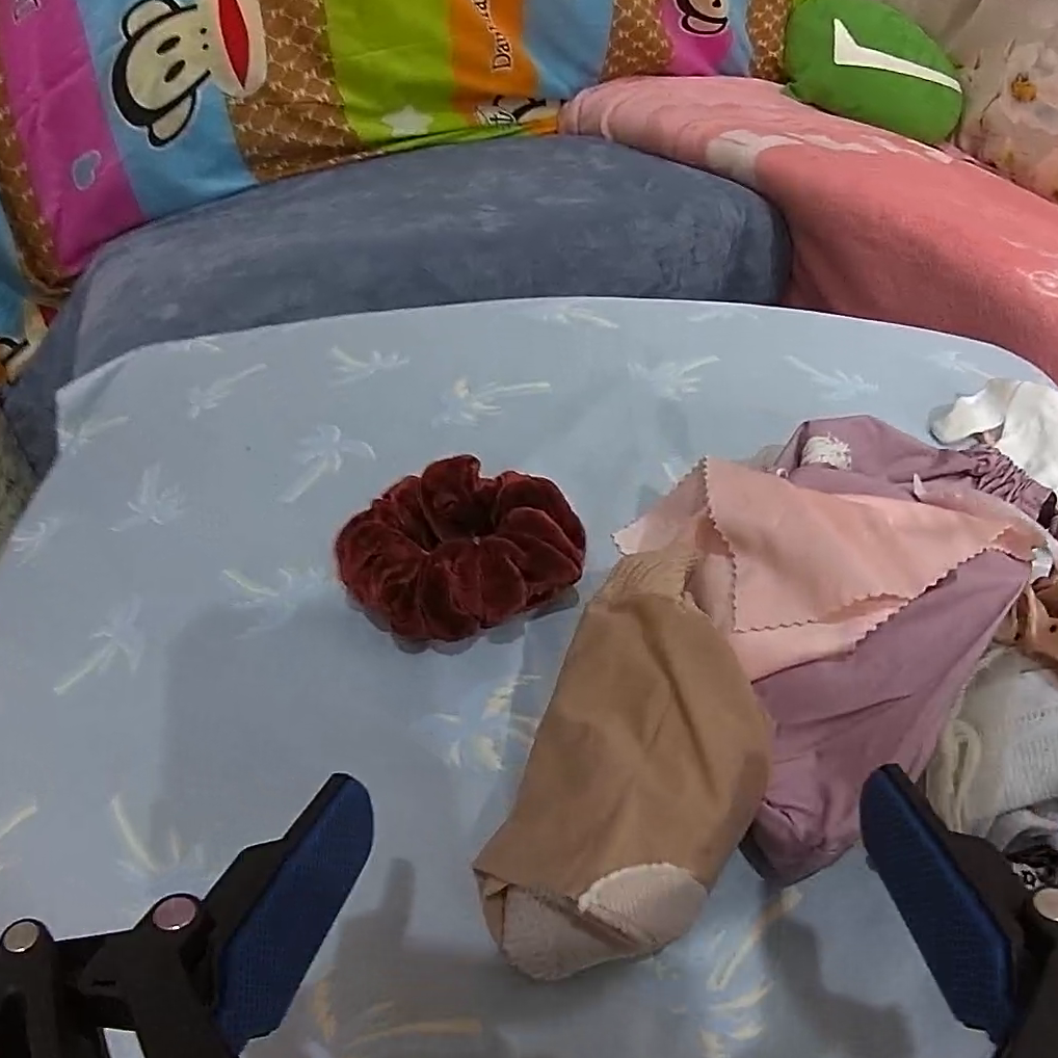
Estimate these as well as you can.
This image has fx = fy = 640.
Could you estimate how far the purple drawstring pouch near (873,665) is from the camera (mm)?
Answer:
It's 149 millimeters away.
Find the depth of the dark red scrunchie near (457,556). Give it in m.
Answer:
I'd say 0.187 meters.
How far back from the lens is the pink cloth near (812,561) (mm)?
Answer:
It's roughly 166 millimeters from the lens.
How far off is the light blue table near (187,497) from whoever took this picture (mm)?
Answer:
That's 238 millimeters.
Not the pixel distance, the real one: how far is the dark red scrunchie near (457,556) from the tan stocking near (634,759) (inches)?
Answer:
I'd say 3.4 inches.
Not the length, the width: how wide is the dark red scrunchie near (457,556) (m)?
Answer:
It's about 0.079 meters across.
